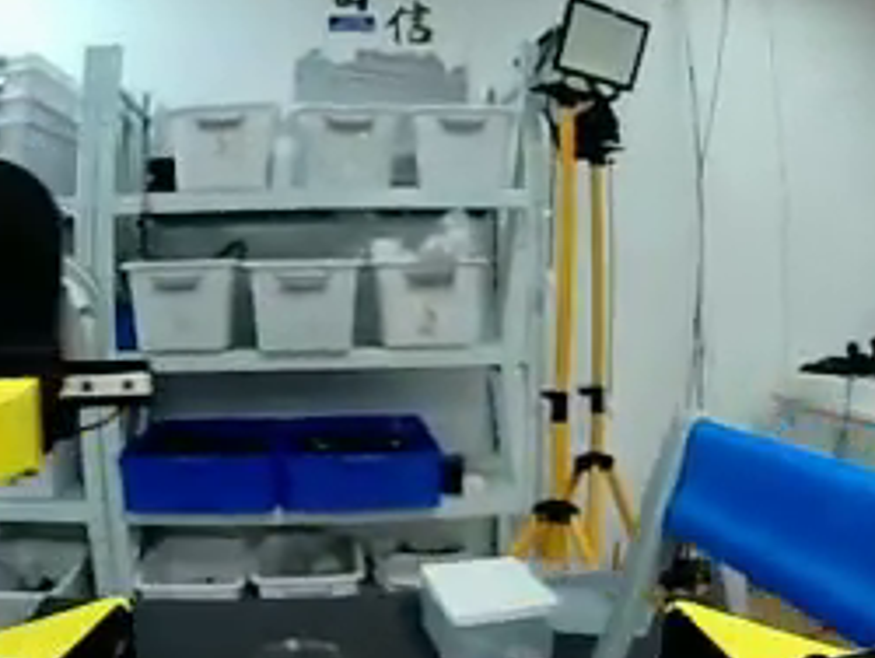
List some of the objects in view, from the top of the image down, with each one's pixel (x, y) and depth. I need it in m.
- white storage bin: [218, 148]; 1.844 m
- white storage bin: [470, 148]; 1.940 m
- white storage bin: [341, 148]; 1.918 m
- white storage bin: [421, 299]; 1.891 m
- white storage bin: [183, 306]; 1.818 m
- white storage bin: [306, 306]; 1.833 m
- blue storage bin: [330, 463]; 1.862 m
- blue storage bin: [180, 467]; 1.826 m
- yellow tripod: [561, 530]; 1.893 m
- white storage bin: [288, 565]; 2.194 m
- white storage bin: [197, 568]; 2.070 m

